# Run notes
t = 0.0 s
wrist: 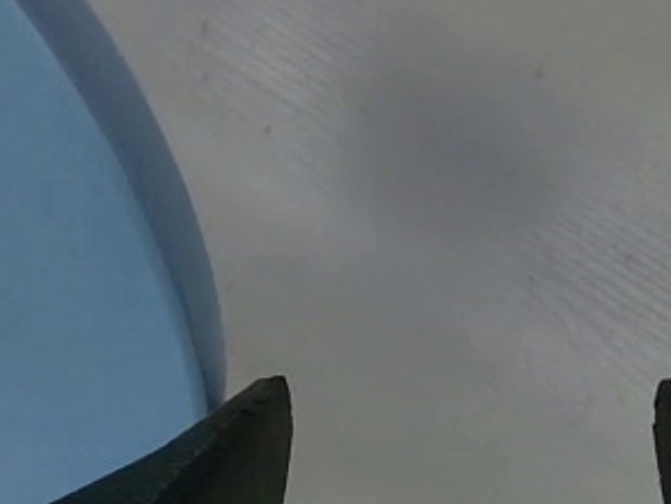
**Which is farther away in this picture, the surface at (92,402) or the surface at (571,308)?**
The surface at (571,308).

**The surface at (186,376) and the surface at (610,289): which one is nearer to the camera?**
The surface at (186,376).

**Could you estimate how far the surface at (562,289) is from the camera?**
Approx. 34.0 cm.

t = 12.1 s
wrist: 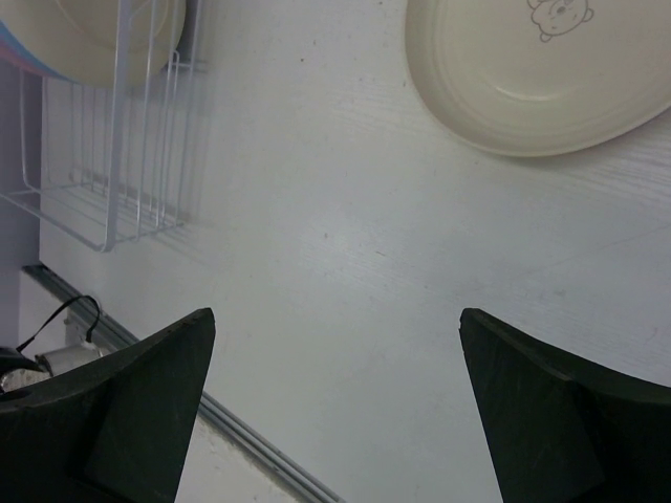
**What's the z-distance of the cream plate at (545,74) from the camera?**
Approx. 26.1 cm.

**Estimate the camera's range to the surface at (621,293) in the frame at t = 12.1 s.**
Approx. 28.0 cm.

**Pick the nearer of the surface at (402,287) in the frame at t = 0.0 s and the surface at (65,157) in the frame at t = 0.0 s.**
The surface at (65,157) in the frame at t = 0.0 s.

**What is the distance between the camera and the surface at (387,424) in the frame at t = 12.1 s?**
Approx. 39.6 cm.

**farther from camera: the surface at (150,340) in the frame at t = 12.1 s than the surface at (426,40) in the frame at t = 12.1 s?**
No.

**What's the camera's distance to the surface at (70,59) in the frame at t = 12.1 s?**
Approx. 37.9 cm.

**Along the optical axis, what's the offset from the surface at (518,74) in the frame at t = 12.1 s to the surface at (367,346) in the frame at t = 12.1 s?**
Approx. 12.7 cm.

